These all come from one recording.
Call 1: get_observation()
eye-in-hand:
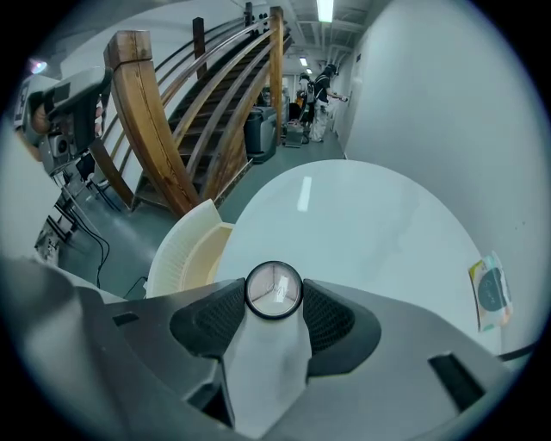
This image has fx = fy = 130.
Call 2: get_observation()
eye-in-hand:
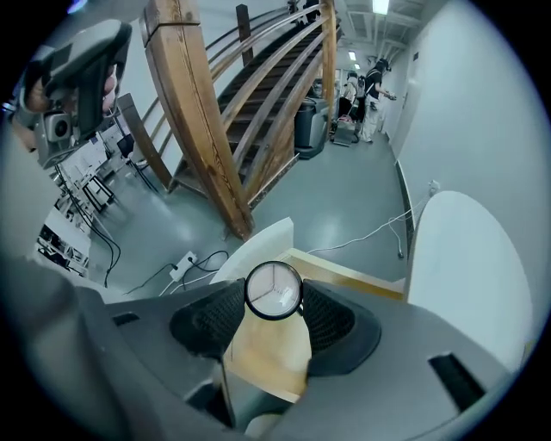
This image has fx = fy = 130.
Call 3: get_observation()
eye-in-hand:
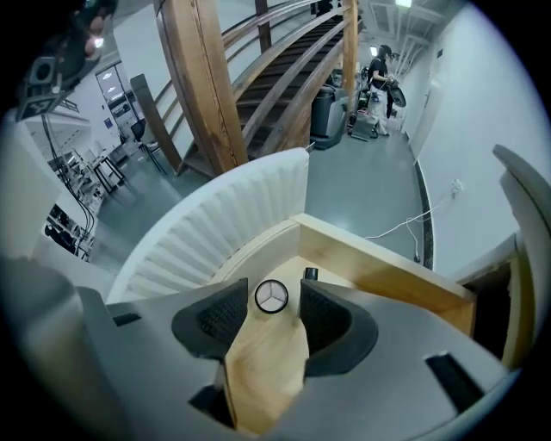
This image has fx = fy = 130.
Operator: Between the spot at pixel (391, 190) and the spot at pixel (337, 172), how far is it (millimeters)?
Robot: Just about 561 mm.
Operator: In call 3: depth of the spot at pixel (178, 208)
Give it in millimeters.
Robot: It's 76 mm away.
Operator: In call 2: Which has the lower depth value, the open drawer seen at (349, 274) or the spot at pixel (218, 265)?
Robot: That's the open drawer seen at (349, 274).
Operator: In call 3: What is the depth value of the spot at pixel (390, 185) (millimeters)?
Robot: I'd estimate 1019 mm.
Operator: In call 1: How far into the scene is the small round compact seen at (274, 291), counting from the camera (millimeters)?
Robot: It's roughly 97 mm from the lens.
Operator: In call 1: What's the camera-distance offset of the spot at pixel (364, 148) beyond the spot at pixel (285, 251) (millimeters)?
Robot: The spot at pixel (364, 148) sits 978 mm further back.
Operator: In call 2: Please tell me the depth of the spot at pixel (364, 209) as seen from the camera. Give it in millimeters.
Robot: About 1041 mm.
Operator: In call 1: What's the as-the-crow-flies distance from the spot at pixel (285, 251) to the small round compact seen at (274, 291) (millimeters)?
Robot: It comes to 52 mm.
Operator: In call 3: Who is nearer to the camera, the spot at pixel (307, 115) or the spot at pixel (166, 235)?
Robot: The spot at pixel (166, 235) is the nearer one.
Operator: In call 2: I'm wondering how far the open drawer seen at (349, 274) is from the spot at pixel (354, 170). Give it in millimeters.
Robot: Roughly 1590 mm.
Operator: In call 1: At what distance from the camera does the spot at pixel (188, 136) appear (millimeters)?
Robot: Roughly 1109 mm from the viewpoint.
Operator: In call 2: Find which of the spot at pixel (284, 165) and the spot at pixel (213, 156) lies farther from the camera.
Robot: The spot at pixel (284, 165) is more distant.
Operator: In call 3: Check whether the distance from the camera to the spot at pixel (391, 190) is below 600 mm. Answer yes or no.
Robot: No.
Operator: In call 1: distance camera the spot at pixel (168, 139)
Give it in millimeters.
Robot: It's roughly 440 mm from the lens.
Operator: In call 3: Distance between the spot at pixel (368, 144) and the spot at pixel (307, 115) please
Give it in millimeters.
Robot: Looks like 1150 mm.
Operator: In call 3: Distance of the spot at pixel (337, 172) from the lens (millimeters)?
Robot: It's 1161 mm away.
